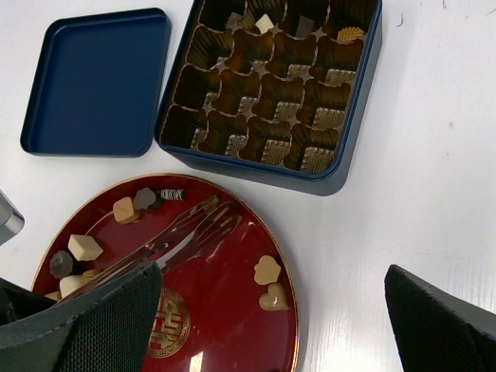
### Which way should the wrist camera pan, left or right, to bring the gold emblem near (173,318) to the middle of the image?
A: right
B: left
B

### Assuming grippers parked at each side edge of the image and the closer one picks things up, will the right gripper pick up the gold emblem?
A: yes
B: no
B

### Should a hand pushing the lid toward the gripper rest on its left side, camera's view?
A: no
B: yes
B

